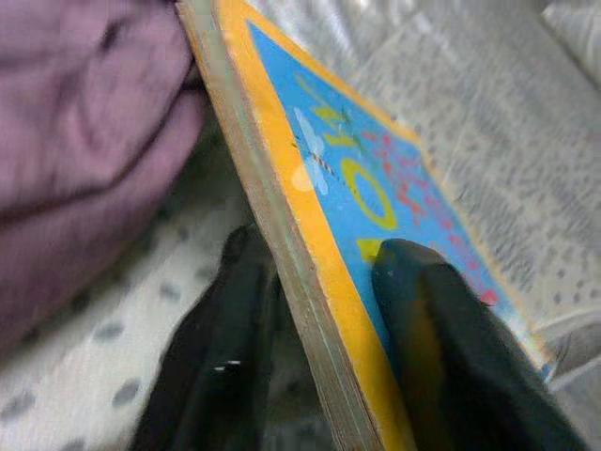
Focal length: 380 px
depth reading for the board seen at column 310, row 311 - 82 millimetres.
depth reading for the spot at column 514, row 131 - 378 millimetres.
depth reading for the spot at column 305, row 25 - 282 millimetres.
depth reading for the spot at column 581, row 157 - 443 millimetres.
